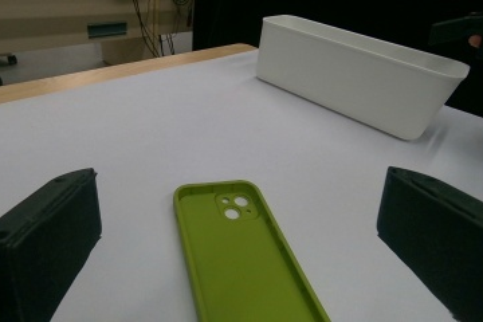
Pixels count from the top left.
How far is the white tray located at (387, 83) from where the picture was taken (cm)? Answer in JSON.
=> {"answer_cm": 36.7}
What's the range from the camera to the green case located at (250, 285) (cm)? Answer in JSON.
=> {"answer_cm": 19.4}
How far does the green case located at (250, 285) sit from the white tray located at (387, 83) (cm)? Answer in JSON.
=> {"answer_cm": 32.0}
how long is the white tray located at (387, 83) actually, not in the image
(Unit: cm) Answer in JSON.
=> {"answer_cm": 25.7}
